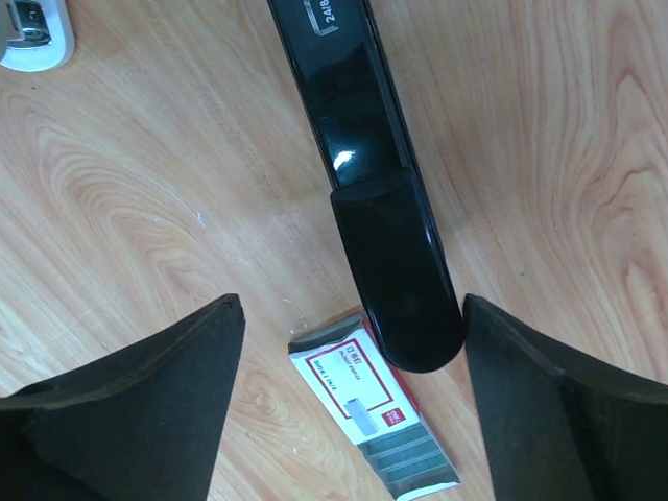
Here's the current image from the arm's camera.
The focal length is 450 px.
Would you say the black stapler @ (373, 188) or the small red-and-white staple box @ (363, 403) is farther from the camera?
Answer:
the small red-and-white staple box
What distance is there between the spot at (269, 451) and the black stapler @ (373, 188), in cm?
Answer:
19.1cm
The spot at (348, 296) closer than 10cm to the lens? Yes or no?
Answer:
no
Need the camera-distance difference: the spot at (649, 334) minus the spot at (278, 189). Measure in cm.
Answer:
3.0cm
Order the spot at (418, 257) and the spot at (269, 451) by distance to the camera: which is closest?
Answer:
the spot at (418, 257)
